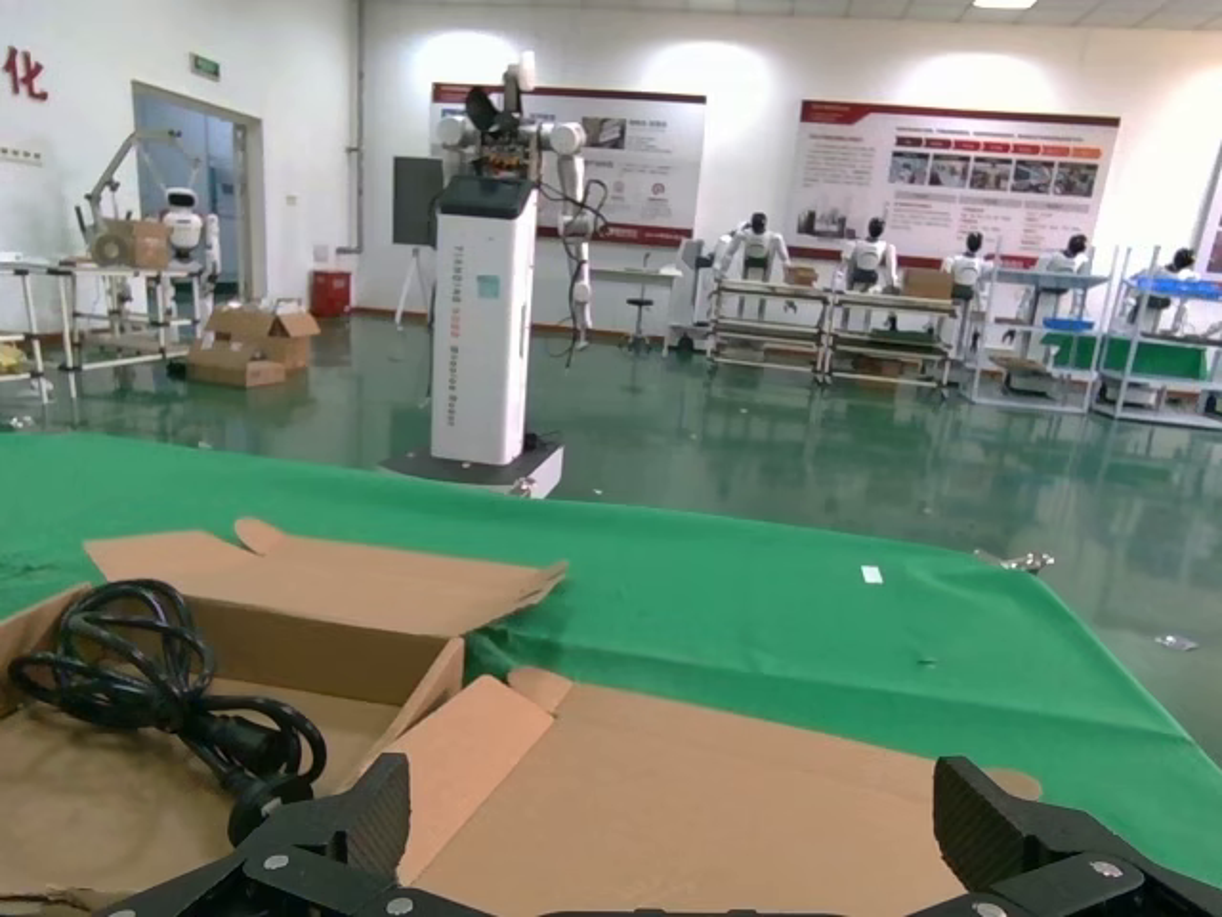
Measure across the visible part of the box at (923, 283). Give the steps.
Real size ≈ 39.3 cm
Edge pixels: (903, 281), (952, 286)
Apparent size = √((952 − 903)² + (286 − 281)²) = 49 px
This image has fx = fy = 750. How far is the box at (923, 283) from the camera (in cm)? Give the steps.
Depth = focal length × real size / apparent size = 750 × 39.3 / 49 = 601.5 cm
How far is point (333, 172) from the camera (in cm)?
687.7
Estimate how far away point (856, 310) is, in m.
6.359
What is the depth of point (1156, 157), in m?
6.060
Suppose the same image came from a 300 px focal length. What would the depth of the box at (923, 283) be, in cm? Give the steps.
Depth = focal length × real size / apparent size = 300 × 39.3 / 49 = 240.6 cm
